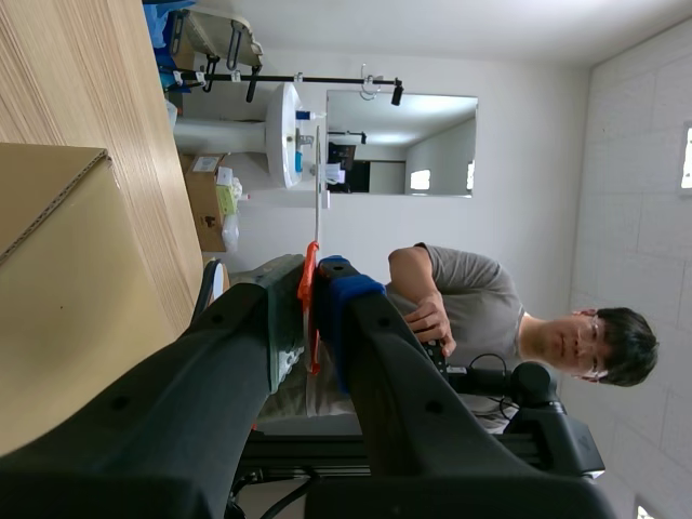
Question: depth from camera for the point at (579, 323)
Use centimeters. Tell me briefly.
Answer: Along the camera's viewing axis, the point at (579, 323) is 93.5 cm out.

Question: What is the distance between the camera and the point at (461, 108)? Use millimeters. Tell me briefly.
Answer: The range from the camera to the point at (461, 108) is 2371 mm.

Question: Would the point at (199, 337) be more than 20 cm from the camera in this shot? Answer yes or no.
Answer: No.

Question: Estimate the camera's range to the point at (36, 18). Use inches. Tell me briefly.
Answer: The point at (36, 18) appears at a camera distance of 10.5 in.

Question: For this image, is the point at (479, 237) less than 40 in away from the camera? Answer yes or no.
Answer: No.

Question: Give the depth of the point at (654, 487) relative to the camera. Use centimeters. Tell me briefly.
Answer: The range from the camera to the point at (654, 487) is 191.1 cm.

